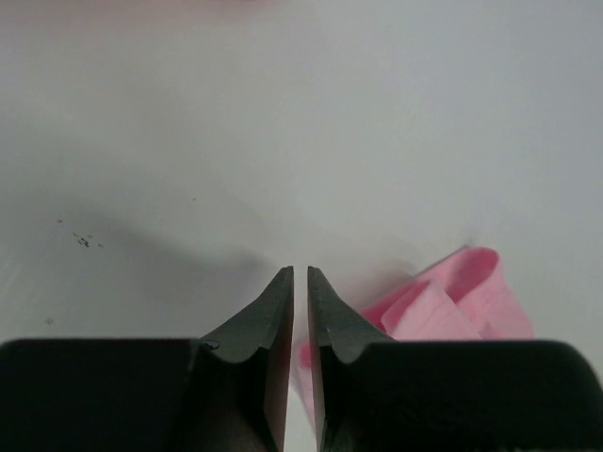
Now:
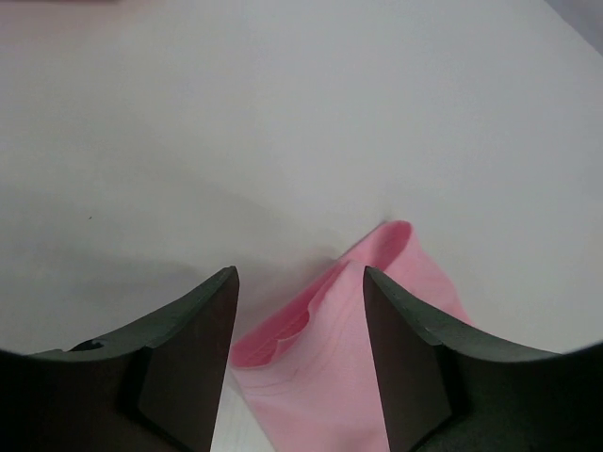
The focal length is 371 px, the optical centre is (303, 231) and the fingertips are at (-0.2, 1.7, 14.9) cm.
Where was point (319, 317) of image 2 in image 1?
[398, 331]
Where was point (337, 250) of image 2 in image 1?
[415, 267]
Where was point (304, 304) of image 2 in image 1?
[378, 315]
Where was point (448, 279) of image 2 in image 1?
[526, 317]
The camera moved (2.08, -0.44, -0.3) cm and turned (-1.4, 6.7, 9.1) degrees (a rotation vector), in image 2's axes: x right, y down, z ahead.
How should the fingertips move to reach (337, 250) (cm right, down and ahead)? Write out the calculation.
Match in image 1: (415, 267)
Lens distortion: small
With the camera's turn undone = (415, 267) rotated by (1.4, -6.7, -9.1) degrees = (373, 243)
Parallax in x = 373 - 337 = 36 px
Pixels from centre = 373 - 303 = 70 px
Depth = (focal length * move right - pixels from centre * move ahead) / parallax = (371 * 2.08 - 70 * (-0.3)) / 36 = (771.68 - (-21)) / 36 = 792.68 / 36 = 22.0 cm
Right of the camera = (x - centre x) * depth / focal length = (337 - 303) * 22.0 / 371 = 2.0 cm
Down from the camera = (y - centre y) * depth / focal length = (250 - 231) * 22.0 / 371 = 1.1 cm
From the fingertips = (right, down, depth) - fingertips = (2.0, 1.1, 22.0) - (-0.2, 1.7, 14.9) = (2.2, -0.6, 7.1) cm
Is that point where the fingertips would close? no
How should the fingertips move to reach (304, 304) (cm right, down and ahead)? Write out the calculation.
Match in image 1: (378, 315)
Lens distortion: small
With the camera's turn undone = (378, 315) rotated by (1.4, -6.7, -9.1) degrees = (345, 295)
Parallax in x = 345 - 304 = 41 px
Pixels from centre = 345 - 303 = 42 px
Depth = (focal length * move right - pixels from centre * move ahead) / parallax = (371 * 2.08 - 42 * (-0.3)) / 41 = (771.68 - (-12.6)) / 41 = 784.28 / 41 = 19.1 cm
Right of the camera = (x - centre x) * depth / focal length = (304 - 303) * 19.1 / 371 = 0.1 cm
Down from the camera = (y - centre y) * depth / focal length = (304 - 231) * 19.1 / 371 = 3.8 cm
From the fingertips = (right, down, depth) - fingertips = (0.1, 3.8, 19.1) - (-0.2, 1.7, 14.9) = (0.3, 2.1, 4.2) cm
Is that point where the fingertips would close? no
